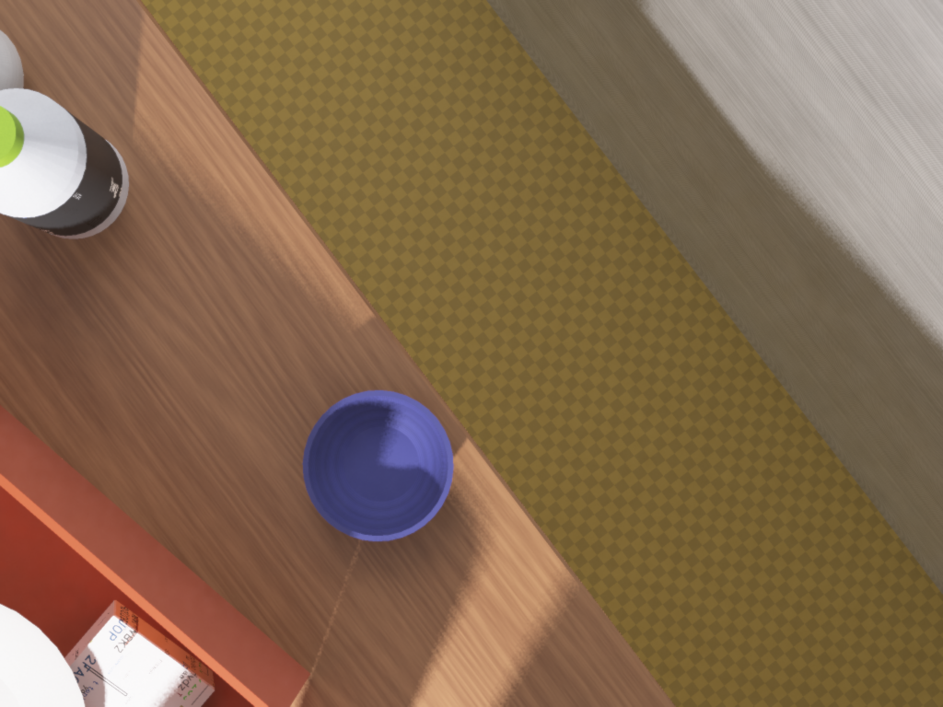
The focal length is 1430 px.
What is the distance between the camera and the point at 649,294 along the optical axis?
153.5 cm

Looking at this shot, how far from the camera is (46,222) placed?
0.753 m

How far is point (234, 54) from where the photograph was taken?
1547 mm

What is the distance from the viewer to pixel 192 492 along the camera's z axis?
816mm

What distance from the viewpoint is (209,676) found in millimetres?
796

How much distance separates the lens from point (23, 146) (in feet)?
2.263

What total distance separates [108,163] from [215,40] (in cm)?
80.9

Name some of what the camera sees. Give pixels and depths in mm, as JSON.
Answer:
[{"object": "bowl", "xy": [378, 466], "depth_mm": 813}]

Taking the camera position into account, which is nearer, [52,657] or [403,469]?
[52,657]

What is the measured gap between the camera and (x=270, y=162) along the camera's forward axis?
1542mm

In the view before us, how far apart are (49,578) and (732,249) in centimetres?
73.5

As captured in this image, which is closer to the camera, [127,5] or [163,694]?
[163,694]

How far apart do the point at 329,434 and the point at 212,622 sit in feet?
0.404

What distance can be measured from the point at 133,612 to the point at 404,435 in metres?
0.184

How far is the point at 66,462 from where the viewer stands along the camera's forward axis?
81.7cm

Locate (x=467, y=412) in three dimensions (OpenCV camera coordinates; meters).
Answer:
(-0.004, 0.064, 1.530)

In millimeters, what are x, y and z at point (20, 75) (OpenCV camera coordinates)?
(-251, -155, 794)

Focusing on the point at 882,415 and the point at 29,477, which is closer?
the point at 29,477
